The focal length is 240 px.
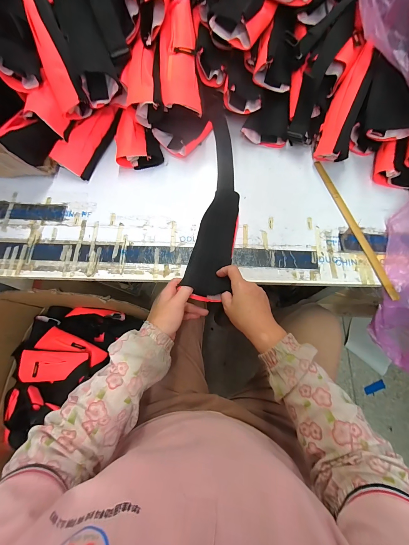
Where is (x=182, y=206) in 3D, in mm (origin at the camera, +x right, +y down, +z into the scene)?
(-50, -150, 545)

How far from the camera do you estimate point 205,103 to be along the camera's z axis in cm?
55.3

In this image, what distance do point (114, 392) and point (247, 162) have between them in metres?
0.530

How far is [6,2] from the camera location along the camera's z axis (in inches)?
17.01

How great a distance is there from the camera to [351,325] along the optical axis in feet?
3.653

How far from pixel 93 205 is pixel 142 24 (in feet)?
1.183

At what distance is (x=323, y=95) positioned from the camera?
1.634 feet

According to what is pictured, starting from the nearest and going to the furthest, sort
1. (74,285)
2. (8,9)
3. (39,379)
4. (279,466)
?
(279,466)
(8,9)
(39,379)
(74,285)

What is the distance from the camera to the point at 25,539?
0.604ft

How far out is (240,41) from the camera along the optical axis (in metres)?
0.457

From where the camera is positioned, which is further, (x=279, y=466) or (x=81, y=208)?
(x=81, y=208)

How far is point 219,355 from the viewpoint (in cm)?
114.1

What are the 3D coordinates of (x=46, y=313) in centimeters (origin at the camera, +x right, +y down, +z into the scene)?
(-60.8, 15.6, 92.6)

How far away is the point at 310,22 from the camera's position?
476 millimetres

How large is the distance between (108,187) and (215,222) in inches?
10.86

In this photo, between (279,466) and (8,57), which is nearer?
(279,466)

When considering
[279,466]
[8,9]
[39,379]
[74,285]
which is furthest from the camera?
[74,285]

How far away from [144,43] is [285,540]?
757 millimetres

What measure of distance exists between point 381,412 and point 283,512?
3.747ft

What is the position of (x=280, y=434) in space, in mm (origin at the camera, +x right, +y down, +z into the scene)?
(140, 296, 440)

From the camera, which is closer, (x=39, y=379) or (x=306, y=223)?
(x=306, y=223)

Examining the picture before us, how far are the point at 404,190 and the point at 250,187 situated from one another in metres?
0.331

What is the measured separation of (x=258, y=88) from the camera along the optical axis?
1.697 ft
